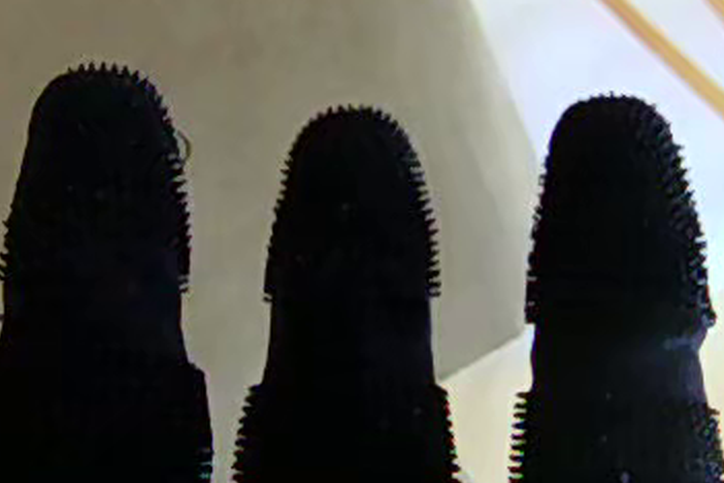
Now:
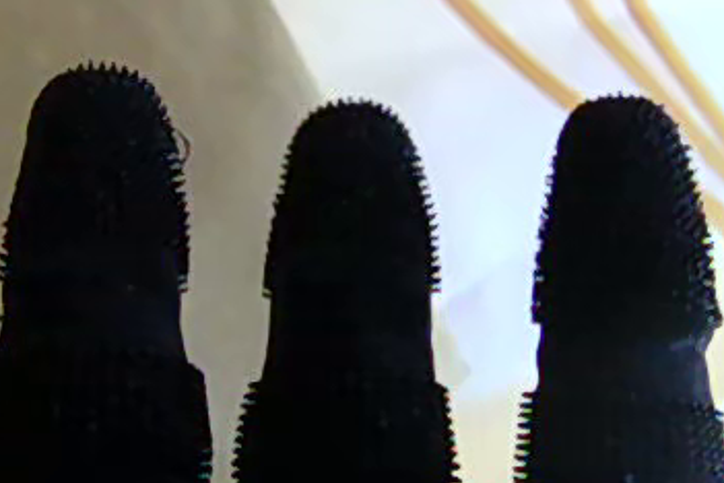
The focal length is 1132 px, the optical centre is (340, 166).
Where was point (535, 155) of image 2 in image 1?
hidden
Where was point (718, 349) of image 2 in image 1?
out of view
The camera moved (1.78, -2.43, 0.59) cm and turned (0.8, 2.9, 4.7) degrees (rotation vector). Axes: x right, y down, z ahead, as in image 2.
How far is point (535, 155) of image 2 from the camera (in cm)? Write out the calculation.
Match in image 1: hidden, so can't triangulate
Depth by eye ≈ 54.6 cm
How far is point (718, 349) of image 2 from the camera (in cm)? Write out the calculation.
Match in image 1: out of view, so can't triangulate
Depth by eye ≈ 53.1 cm
